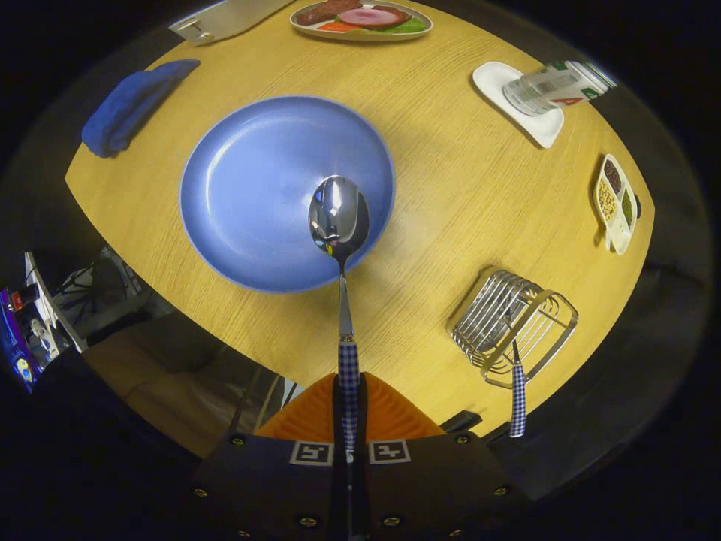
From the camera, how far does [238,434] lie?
0.060 m

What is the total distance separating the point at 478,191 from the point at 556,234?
0.137 m

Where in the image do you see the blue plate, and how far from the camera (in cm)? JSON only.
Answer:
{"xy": [240, 195], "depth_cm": 21.2}

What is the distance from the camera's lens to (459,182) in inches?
8.85

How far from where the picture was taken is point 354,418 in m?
0.103

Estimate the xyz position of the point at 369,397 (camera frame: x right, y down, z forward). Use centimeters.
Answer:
(0.5, 6.9, 10.3)

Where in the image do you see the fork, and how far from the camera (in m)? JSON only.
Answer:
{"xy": [518, 397], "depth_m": 0.159}

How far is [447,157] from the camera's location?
0.716 feet

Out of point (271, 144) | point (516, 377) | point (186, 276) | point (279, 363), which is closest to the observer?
point (516, 377)

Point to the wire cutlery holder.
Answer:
(511, 324)

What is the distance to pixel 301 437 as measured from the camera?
0.228 feet

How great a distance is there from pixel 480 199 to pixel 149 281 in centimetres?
40.9

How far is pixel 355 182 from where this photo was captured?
21.4 centimetres

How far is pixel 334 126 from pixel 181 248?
0.221 m

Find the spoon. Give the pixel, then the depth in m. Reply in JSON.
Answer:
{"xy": [339, 219], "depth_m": 0.162}

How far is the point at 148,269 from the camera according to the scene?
226 mm

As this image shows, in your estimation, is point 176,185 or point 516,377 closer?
point 516,377

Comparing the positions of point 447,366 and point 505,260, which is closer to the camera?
point 505,260

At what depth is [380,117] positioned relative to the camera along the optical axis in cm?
20.5

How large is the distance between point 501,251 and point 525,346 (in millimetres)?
168

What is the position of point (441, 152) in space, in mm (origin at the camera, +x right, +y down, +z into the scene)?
(83, -139, 217)
